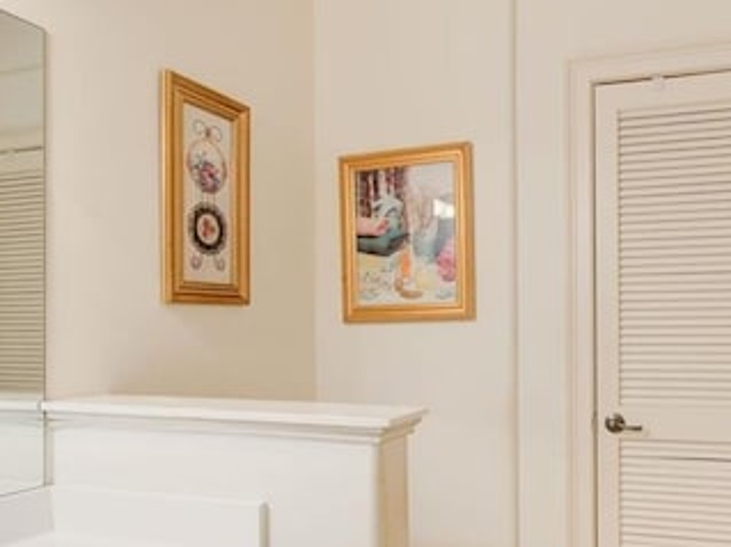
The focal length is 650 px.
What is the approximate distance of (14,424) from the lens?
1603 mm

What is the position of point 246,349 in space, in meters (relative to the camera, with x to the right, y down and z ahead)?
(-0.36, 0.25, 2.22)

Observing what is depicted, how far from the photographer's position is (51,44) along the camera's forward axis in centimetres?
173

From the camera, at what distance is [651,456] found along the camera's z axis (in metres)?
1.90

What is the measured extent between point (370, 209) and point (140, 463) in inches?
49.0

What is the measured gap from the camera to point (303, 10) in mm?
2589

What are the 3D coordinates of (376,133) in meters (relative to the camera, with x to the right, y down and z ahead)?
(0.06, -0.51, 2.48)

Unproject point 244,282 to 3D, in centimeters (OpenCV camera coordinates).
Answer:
(-36, 4, 221)

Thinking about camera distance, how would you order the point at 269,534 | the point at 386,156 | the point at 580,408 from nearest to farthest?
the point at 269,534 → the point at 580,408 → the point at 386,156

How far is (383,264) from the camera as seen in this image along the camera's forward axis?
2417 millimetres

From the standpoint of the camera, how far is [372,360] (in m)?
2.42

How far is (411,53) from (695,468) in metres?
1.73

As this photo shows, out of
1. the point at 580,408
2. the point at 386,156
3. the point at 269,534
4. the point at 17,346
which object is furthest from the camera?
the point at 386,156

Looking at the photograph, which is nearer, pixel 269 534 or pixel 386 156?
pixel 269 534

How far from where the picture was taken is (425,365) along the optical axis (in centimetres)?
231

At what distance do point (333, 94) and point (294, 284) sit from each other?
733mm

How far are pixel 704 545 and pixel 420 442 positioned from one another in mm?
1012

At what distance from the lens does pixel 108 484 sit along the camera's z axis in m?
1.55

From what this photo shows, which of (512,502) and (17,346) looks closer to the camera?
(17,346)

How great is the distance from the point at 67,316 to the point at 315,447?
0.75 metres

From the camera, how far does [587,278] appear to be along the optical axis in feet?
6.67

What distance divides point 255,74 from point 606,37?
1.16m

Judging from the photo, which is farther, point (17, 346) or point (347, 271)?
point (347, 271)
